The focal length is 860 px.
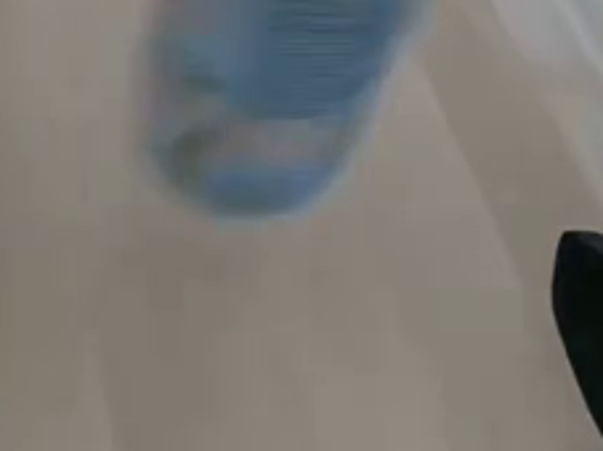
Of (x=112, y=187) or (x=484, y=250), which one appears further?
(x=484, y=250)

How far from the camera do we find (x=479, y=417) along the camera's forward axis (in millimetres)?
264

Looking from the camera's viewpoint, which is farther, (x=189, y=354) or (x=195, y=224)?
(x=195, y=224)

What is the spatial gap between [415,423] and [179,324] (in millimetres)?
72

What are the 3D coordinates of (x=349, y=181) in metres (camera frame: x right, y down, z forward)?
(0.015, -0.015, 0.295)

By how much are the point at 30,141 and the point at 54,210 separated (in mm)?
26

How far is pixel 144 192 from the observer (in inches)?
10.42

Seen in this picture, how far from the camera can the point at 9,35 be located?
27.9 centimetres

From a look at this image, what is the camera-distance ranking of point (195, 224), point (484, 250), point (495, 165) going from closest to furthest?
1. point (195, 224)
2. point (484, 250)
3. point (495, 165)

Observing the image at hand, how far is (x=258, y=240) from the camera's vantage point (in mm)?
271

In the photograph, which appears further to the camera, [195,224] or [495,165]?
[495,165]

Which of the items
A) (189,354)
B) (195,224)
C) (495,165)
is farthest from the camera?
(495,165)

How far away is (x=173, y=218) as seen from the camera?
0.26m

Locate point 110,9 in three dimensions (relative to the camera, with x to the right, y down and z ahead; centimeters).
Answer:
(-7.0, -7.8, 30.1)

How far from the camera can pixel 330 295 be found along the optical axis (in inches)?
10.59

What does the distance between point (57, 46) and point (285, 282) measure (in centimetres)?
11.2

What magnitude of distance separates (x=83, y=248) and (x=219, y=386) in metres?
0.06

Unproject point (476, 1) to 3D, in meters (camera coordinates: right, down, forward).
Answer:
(0.074, -0.097, 0.374)

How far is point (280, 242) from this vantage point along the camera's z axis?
0.894 feet

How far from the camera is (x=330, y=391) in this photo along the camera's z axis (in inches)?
9.91

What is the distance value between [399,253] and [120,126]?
0.10 metres

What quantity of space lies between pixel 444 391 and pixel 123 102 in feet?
0.44

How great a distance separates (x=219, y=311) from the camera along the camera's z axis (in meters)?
0.25
